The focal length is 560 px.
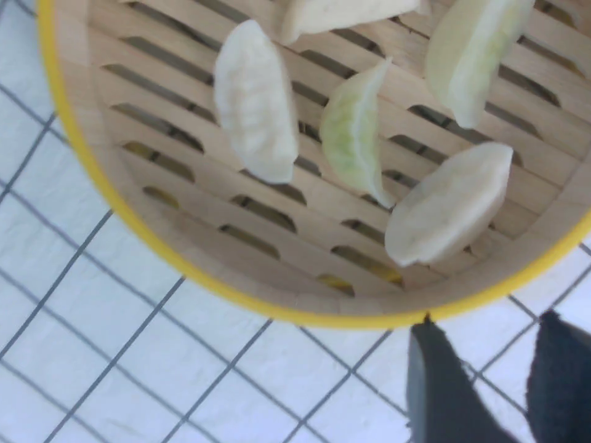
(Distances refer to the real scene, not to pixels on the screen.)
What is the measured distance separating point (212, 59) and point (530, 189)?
0.475 feet

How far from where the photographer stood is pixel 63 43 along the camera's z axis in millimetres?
219

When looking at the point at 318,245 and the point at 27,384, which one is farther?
the point at 27,384

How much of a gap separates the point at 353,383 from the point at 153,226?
0.137 m

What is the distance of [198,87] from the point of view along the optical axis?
245 millimetres

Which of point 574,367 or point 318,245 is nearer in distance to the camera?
point 574,367

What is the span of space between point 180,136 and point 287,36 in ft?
0.210

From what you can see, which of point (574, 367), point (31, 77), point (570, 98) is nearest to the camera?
point (574, 367)

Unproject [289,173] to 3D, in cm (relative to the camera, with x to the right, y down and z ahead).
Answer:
(-0.3, -2.1, 24.8)

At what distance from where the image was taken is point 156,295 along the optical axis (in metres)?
0.289

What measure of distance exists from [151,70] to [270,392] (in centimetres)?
17.3

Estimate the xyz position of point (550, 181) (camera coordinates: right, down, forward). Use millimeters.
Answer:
(103, -16, 232)

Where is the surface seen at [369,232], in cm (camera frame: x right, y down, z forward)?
(3.3, 0.5, 25.3)

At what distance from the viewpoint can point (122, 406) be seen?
30.0 centimetres

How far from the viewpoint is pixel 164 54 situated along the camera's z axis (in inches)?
9.56

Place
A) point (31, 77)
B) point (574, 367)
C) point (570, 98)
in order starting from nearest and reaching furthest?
point (574, 367) → point (570, 98) → point (31, 77)

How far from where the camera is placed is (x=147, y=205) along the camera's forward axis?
0.238m

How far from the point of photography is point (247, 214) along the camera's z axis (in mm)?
251

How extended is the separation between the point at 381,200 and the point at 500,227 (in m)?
0.051

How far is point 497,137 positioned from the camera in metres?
0.239

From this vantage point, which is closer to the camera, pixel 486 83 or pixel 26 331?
pixel 486 83

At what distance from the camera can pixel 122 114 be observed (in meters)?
0.243

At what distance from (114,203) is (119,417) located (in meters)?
0.143
